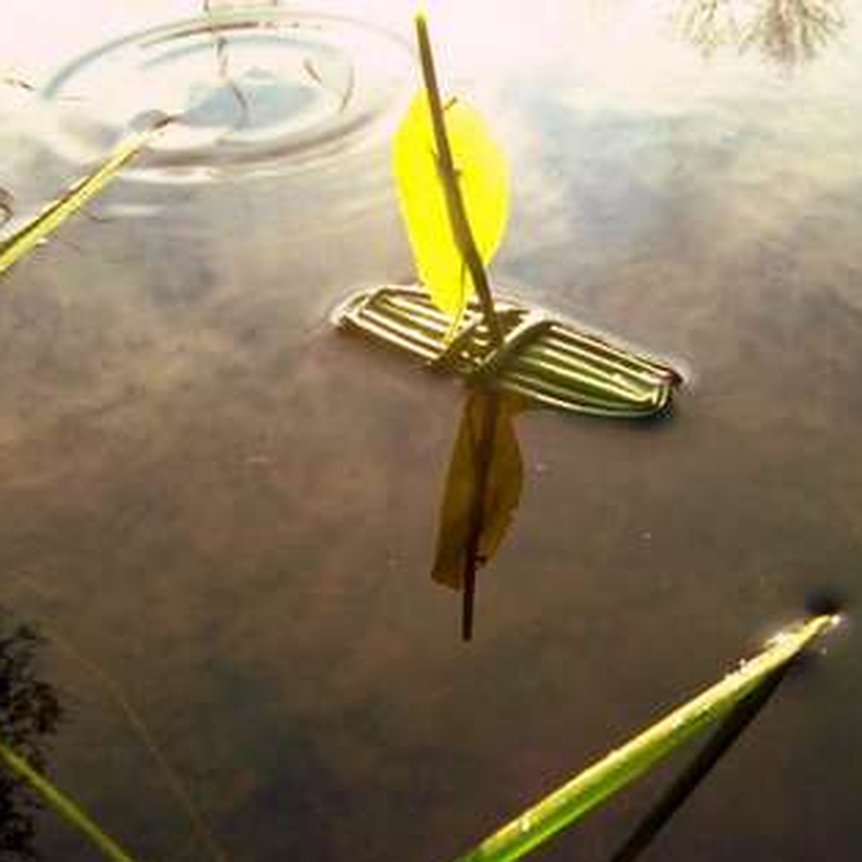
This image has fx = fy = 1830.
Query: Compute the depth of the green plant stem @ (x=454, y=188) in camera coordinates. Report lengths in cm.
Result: ~71.0 cm
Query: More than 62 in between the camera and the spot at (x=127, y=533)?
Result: no
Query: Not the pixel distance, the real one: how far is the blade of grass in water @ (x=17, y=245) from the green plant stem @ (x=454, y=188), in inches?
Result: ~8.8 in
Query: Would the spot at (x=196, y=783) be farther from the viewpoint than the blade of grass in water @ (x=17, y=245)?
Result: no
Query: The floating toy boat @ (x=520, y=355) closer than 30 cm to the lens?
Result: no
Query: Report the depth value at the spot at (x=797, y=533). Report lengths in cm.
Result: ~72.6 cm
